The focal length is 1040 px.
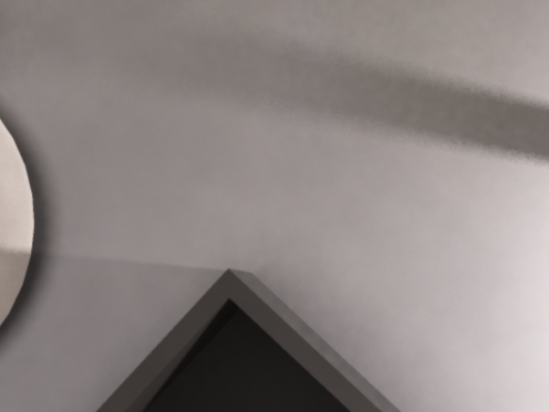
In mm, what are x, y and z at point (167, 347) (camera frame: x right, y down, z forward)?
(-44, 58, 426)

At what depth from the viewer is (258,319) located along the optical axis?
16.74 inches

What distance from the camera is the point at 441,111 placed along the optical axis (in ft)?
1.797

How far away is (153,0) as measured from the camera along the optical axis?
1.843 feet

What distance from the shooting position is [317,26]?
1.822 feet

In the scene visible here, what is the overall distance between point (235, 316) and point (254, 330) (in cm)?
1.2

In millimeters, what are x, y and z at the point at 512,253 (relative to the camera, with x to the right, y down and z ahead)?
(124, 25, 540)

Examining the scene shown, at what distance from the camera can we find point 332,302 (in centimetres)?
54.3

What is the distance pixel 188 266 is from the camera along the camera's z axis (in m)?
0.549

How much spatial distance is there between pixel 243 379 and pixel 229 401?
0.044 feet

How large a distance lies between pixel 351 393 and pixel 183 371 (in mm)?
145

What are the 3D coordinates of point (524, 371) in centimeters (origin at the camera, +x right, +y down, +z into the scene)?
(12.9, 8.5, 53.5)

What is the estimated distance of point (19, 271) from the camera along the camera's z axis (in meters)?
0.536

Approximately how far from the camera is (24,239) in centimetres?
53.7

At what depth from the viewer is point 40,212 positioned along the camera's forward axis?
55.6 centimetres

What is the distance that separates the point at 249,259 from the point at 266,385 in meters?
0.066
